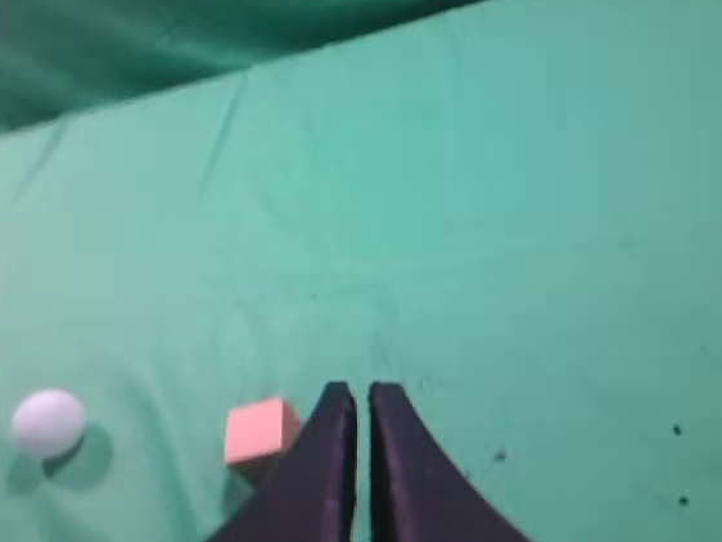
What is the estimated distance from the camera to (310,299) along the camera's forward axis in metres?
0.358

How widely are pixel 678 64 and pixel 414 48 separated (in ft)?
0.604

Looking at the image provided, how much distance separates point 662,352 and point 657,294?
0.031m

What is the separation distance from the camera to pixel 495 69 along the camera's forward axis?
0.435 meters

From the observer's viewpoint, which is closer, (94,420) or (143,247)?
(94,420)

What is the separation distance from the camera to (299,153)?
440mm

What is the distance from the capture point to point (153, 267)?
409 millimetres

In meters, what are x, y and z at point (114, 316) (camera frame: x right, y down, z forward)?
(-0.151, 0.028, 0.392)

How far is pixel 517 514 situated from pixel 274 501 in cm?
21.1

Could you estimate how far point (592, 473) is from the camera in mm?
264

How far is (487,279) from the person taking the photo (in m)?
0.334

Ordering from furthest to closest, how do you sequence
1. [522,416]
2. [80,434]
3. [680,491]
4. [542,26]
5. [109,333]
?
[542,26]
[109,333]
[80,434]
[522,416]
[680,491]

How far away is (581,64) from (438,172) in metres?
0.125

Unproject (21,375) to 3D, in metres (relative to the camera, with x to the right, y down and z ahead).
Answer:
(-0.206, 0.063, 0.388)

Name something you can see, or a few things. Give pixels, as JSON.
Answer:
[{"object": "cube", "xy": [260, 432]}]

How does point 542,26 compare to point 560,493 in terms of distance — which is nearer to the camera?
point 560,493

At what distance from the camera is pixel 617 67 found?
404 mm

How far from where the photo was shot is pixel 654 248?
0.318 metres
